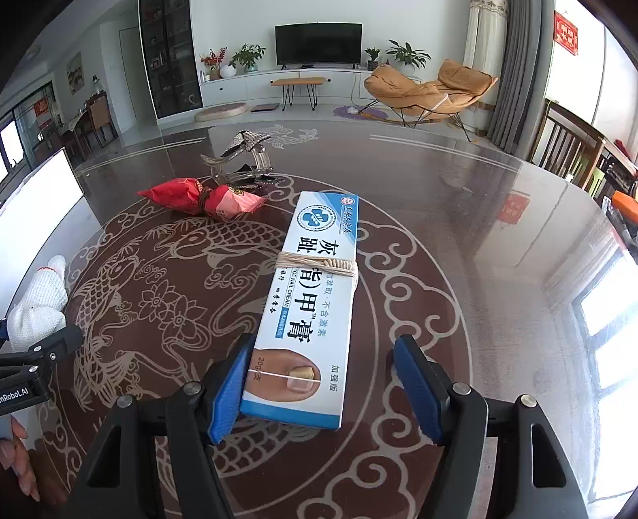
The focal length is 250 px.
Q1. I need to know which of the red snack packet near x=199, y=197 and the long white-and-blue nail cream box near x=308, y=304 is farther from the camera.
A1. the red snack packet

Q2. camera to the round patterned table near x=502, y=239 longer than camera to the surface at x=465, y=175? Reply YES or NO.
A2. NO

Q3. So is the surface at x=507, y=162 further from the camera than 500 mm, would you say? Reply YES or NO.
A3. NO

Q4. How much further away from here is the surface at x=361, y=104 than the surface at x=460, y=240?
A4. 1951 mm

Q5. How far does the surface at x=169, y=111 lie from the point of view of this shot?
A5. 2352 mm

